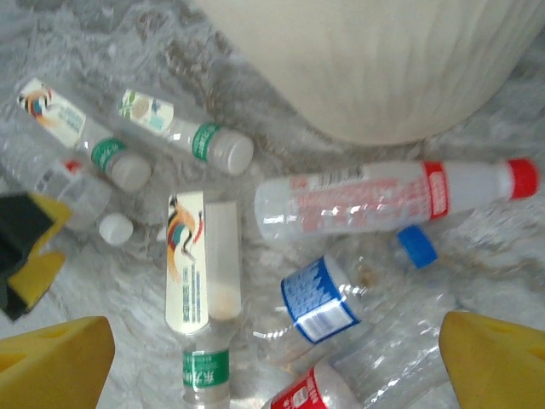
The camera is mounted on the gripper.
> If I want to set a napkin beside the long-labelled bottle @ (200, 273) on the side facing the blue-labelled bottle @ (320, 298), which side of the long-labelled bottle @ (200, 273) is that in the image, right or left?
right
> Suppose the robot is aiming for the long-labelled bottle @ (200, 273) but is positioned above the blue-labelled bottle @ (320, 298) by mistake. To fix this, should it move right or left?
left
